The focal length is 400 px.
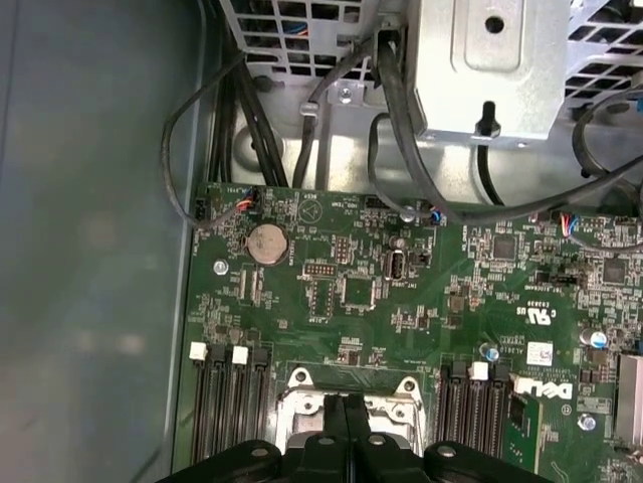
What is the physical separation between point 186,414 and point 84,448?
78mm

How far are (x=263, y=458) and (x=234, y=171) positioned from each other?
16.3 cm

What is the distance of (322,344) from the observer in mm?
206

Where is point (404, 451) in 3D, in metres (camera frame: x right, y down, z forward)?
(0.022, 0.053, 0.102)

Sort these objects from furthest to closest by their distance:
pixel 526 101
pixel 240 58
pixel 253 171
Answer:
pixel 253 171 → pixel 240 58 → pixel 526 101

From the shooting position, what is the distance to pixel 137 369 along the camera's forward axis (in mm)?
162

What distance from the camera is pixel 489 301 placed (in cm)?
20.6

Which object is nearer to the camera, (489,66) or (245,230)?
(489,66)

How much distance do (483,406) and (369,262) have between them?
0.304 feet

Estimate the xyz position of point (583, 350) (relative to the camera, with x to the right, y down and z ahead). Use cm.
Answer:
(13.7, 5.4, 20.4)

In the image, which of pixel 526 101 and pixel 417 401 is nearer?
pixel 526 101

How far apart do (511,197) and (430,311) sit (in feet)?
0.260

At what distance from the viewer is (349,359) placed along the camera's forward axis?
205 mm

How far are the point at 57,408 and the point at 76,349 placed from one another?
0.054ft

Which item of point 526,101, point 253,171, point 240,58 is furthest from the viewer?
point 253,171

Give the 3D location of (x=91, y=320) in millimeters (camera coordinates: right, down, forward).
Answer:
(-73, 24, 127)

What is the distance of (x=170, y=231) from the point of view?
0.186 meters

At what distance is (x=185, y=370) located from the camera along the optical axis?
20.5 centimetres

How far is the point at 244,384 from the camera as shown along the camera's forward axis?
0.665 feet

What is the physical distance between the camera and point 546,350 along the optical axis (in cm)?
20.5

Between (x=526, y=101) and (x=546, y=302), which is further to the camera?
(x=546, y=302)

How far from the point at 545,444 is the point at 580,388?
34mm

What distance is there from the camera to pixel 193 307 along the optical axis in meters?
0.207
